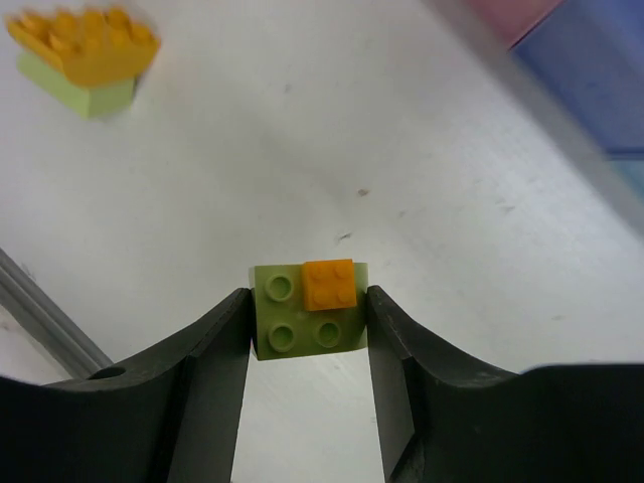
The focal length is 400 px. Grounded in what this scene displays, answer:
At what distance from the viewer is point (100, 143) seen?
24.2 centimetres

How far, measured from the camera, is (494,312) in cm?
22.6

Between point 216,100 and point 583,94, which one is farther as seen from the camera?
point 216,100

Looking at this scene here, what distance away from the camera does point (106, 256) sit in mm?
258

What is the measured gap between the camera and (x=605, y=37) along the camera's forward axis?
0.187 m

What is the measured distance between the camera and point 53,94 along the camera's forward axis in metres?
0.206

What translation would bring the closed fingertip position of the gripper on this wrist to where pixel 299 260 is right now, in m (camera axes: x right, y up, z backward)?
(-0.009, 0.010, -0.089)

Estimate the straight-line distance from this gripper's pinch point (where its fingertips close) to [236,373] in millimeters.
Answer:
43

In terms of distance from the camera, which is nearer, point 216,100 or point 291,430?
point 216,100

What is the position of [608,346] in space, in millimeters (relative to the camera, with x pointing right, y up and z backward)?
(160, -57, -221)

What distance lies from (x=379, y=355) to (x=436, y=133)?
141mm

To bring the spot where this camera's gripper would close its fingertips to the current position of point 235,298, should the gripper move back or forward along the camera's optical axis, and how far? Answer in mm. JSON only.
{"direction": "back", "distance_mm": 20}

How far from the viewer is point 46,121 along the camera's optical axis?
0.802ft

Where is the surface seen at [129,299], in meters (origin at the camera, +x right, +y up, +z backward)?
(-0.129, -0.036, -0.262)

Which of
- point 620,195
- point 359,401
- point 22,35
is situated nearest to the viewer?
point 22,35

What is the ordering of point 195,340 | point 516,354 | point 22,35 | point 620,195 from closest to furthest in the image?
point 195,340 → point 22,35 → point 620,195 → point 516,354

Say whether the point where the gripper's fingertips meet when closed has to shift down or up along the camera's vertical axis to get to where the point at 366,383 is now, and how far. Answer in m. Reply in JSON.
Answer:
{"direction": "down", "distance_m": 0.068}

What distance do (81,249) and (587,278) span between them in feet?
1.009

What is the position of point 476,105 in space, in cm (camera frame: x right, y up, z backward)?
(7.9, 7.2, -20.5)

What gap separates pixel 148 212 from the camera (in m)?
0.247

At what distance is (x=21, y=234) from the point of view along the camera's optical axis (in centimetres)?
26.5

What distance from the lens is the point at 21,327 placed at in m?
0.279

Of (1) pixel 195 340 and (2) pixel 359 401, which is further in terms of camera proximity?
(2) pixel 359 401

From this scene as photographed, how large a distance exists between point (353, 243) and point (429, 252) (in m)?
0.043

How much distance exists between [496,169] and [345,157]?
8.1 centimetres

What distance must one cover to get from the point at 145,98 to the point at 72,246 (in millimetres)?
110

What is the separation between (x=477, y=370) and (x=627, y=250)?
19.2cm
